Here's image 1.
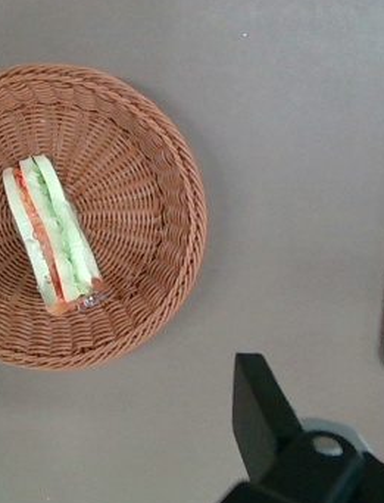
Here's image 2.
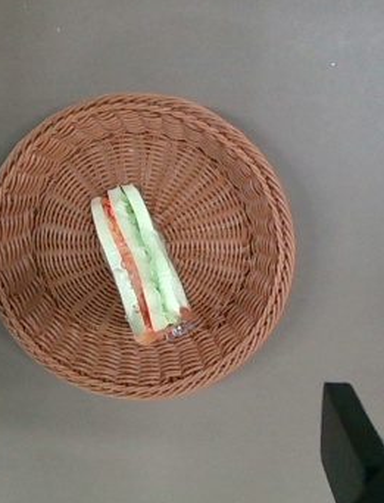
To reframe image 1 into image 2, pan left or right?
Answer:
left
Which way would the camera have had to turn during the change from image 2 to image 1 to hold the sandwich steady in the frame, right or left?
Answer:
left
